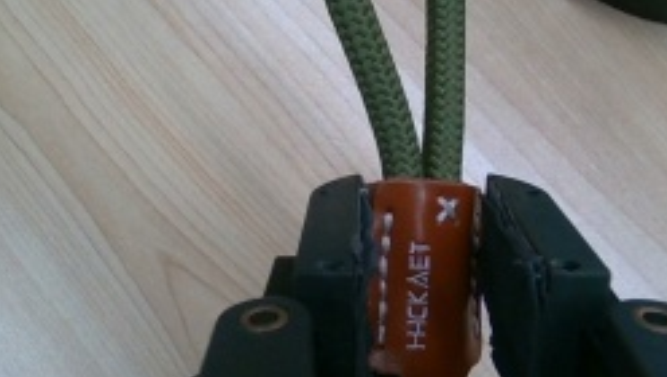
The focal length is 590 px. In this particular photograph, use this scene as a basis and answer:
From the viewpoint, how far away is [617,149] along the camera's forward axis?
0.676ft

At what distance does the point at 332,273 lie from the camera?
75 mm

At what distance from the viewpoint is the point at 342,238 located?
3.25 inches

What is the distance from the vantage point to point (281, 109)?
0.718 feet

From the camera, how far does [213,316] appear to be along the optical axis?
20.7 centimetres

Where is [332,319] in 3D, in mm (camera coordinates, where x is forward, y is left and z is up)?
(76, 0, -17)

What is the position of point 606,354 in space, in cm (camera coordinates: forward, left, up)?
(6.9, -3.3, -2.0)

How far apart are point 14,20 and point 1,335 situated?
118 mm

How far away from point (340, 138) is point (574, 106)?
87 mm

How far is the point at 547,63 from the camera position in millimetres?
214

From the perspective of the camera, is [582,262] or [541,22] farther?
[541,22]

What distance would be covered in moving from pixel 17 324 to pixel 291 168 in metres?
0.110

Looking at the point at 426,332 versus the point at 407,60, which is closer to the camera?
the point at 426,332

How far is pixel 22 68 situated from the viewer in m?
0.229

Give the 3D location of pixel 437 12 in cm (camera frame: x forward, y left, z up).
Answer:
(10.0, -1.8, 3.1)

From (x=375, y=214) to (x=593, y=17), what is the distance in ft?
0.547

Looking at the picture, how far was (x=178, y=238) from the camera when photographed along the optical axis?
21.3 cm

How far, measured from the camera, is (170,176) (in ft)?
0.713

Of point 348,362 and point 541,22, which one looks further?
point 541,22

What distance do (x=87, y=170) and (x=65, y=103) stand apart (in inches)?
1.09

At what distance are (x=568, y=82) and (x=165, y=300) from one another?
0.545ft
